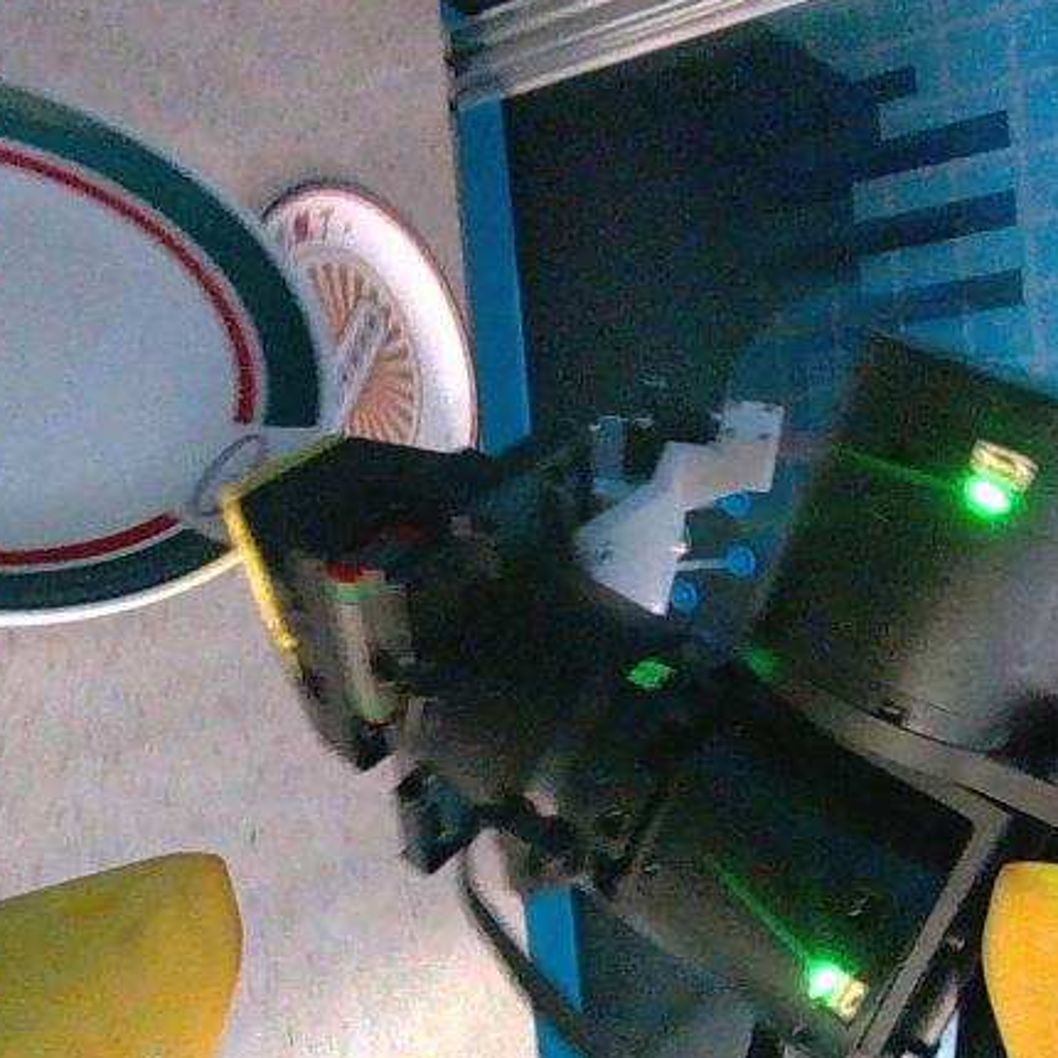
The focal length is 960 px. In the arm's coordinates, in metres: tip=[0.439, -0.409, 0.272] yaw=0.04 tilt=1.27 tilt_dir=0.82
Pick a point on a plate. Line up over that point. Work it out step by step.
Plate: at (62, 340)
Going straight down, the gripper lands: left of the picture
Gap right in the picture ≈ 0.076 m
Gap up in the picture ≈ 0.143 m
Picture right, in the arm's axes = (cos(yaw), sin(yaw)) = (cos(0.04), sin(0.04)) = (0.999, 0.040)
Picture up, in the arm's axes = (-sin(yaw), cos(yaw)) = (-0.040, 0.999)
Move = gap right × picture right + gap up × picture up = 0.076 × (0.999, 0.040) + 0.143 × (-0.040, 0.999) = (0.070, 0.146) m
Target = tip + move = (0.439, -0.409) + (0.070, 0.146) = (0.509, -0.263) m
Length of the move = √(0.070² + 0.146²) = 0.162 m
Lined up before moving (within 0.02 m)? 0.162 ≥ 0.02, so no
